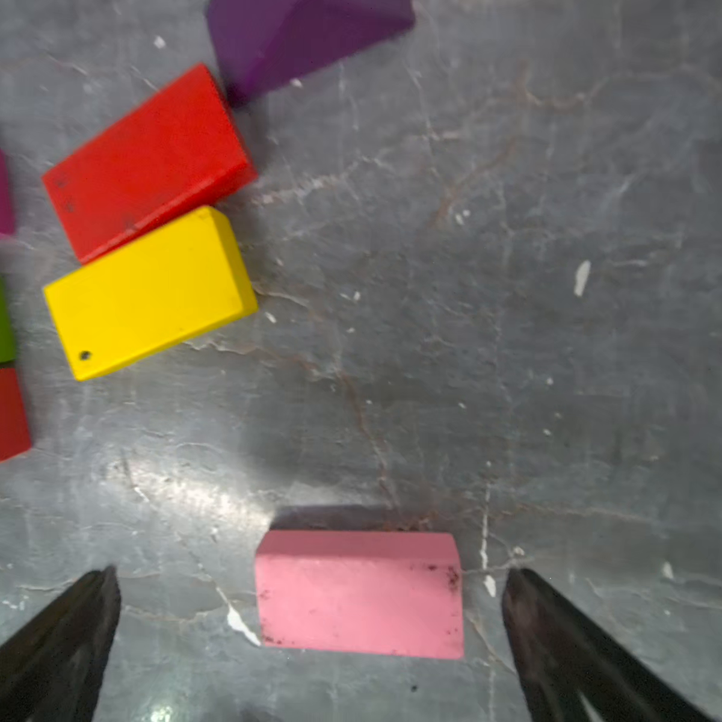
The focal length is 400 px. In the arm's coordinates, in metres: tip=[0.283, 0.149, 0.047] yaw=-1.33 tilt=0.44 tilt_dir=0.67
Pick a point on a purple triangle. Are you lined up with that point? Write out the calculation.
Purple triangle: at (309, 37)
Going straight down, the gripper lands at: (332, 526)
Gap right in the picture ≈ -0.006 m
Gap up in the picture ≈ 0.129 m
Picture right, in the arm's axes = (cos(yaw), sin(yaw)) = (cos(-1.33), sin(-1.33)) = (0.238, -0.971)
Picture up, in the arm's axes = (-sin(yaw), cos(yaw)) = (0.971, 0.238)
Move = gap right · picture right + gap up · picture up = -0.006 · (0.238, -0.971) + 0.129 · (0.971, 0.238) = (0.124, 0.037) m
New position = tip + move = (0.283, 0.149) + (0.124, 0.037) = (0.407, 0.186) m
Distance to move = √(0.124² + 0.037²) = 0.129 m
Lined up (within 0.02 m)? 0.129 ≥ 0.02, so no
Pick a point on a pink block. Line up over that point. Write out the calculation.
Pink block: at (357, 594)
Going straight down, the gripper lands at: (332, 526)
Gap right in the picture ≈ 0.009 m
Gap up in the picture ≈ -0.015 m
Picture right, in the arm's axes = (cos(yaw), sin(yaw)) = (cos(-1.33), sin(-1.33)) = (0.238, -0.971)
Picture up, in the arm's axes = (-sin(yaw), cos(yaw)) = (0.971, 0.238)
Move = gap right · picture right + gap up · picture up = 0.009 · (0.238, -0.971) + (-0.015) · (0.971, 0.238) = (-0.012, -0.012) m
New position = tip + move = (0.283, 0.149) + (-0.012, -0.012) = (0.271, 0.137) m
Distance to move = √((-0.012)² + (-0.012)²) = 0.017 m
Lined up before the move (within 0.02 m)? 0.017 < 0.02, so yes
